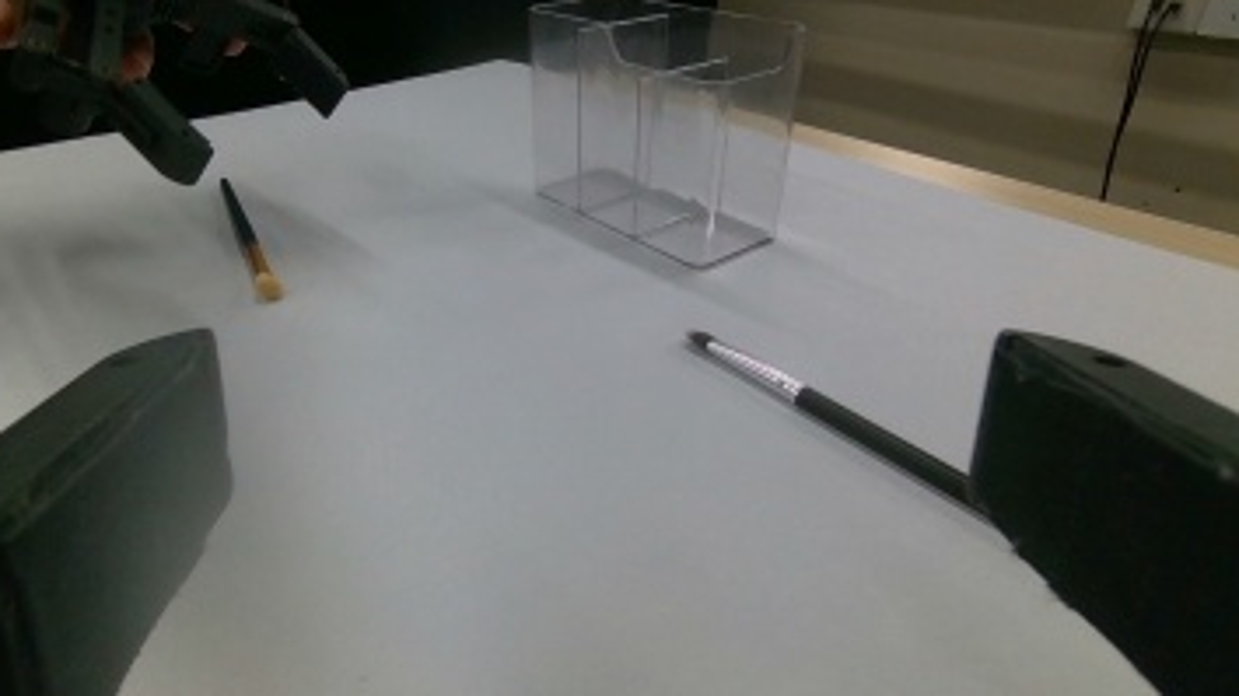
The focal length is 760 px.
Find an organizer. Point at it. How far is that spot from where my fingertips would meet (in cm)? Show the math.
Where the fingertips would meet: pixel (587, 347), depth ≈ 11.2 cm
Organizer: pixel (666, 78), depth ≈ 31.9 cm
Ahead = object depth - fingertip depth = 31.9 - 11.2 = 20.7 cm
Right of the fingertips ≈ 5.0 cm
Down from the fingertips ≈ -10.0 cm
Distance = sqrt(ahead^2 + right^2 + down^2) = sqrt(20.7^2 + 5.0^2 + (-10.0)^2) = 23.5 cm
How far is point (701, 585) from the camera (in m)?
0.20
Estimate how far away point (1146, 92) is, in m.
1.21
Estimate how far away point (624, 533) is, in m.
0.21
